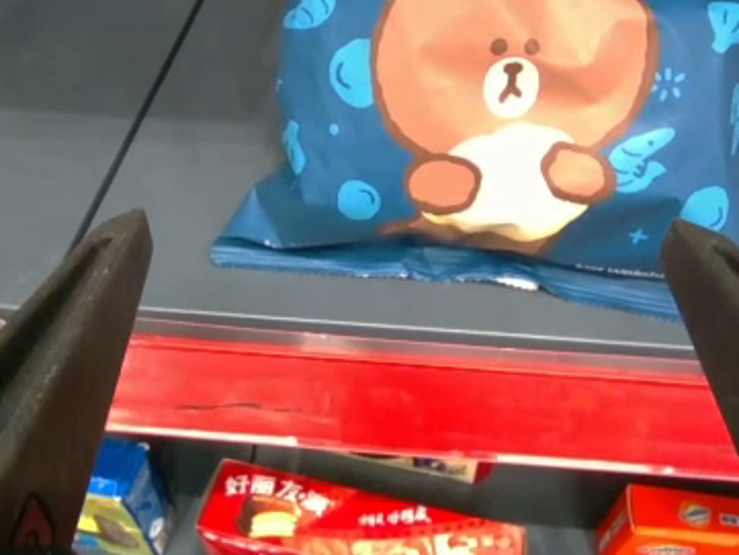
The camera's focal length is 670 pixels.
Comparing the surface at (475, 158) and the surface at (15, 515), the smaller distance from the camera belongs to the surface at (15, 515).
Along the camera's viewing axis, the surface at (330, 218) is 0.208 m out.
The range from the camera to the surface at (551, 437) is 0.219 m.
Measured from the camera, the surface at (471, 3) is 0.168 m away.
